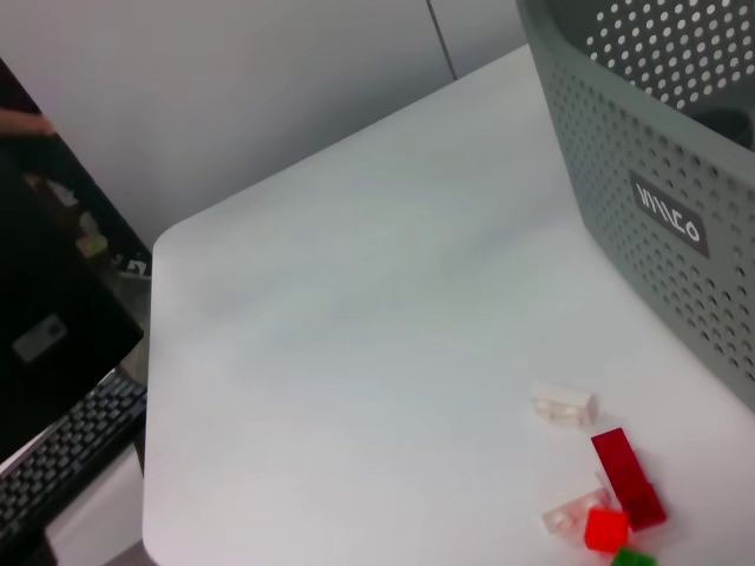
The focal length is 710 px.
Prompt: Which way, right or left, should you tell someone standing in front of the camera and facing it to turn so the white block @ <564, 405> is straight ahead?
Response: left

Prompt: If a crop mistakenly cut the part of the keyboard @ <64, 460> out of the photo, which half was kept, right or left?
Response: right

